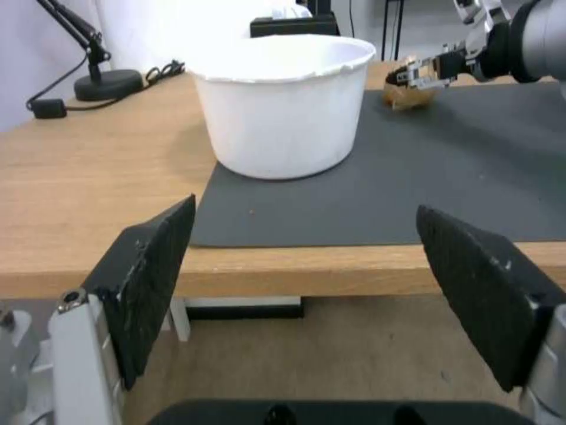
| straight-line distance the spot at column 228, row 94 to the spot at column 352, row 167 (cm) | 16 |
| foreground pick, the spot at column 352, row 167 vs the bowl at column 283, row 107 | bowl at column 283, row 107 |
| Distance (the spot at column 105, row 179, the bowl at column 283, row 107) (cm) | 25 |
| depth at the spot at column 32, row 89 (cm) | 82 |
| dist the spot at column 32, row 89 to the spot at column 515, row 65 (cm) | 112 |
